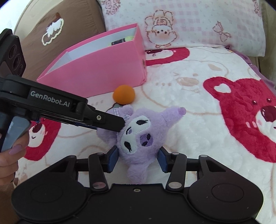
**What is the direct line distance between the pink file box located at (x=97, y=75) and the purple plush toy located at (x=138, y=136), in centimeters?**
19.8 cm

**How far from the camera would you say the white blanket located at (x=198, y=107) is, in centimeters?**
20.1 cm

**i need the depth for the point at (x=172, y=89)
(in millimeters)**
247 mm

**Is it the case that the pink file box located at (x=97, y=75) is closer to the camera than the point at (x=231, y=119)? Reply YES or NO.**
NO

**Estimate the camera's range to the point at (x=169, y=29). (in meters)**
0.329 m

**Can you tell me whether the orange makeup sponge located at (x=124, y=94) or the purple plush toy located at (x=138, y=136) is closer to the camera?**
the purple plush toy

